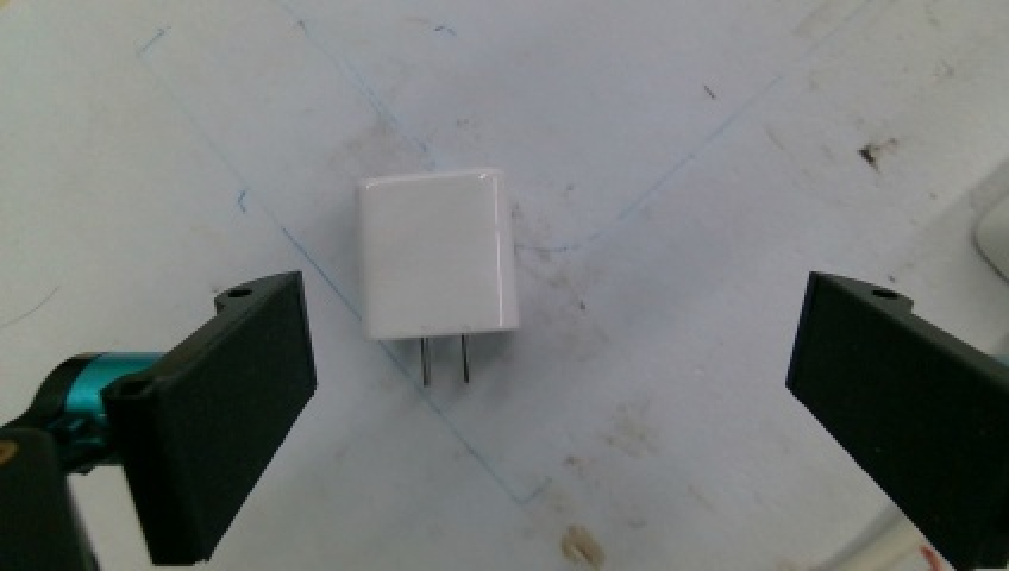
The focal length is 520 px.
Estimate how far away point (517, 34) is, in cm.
18.3
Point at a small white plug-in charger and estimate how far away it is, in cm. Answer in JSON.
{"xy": [439, 253], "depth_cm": 15.0}
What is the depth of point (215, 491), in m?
0.07
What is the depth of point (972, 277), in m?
0.17
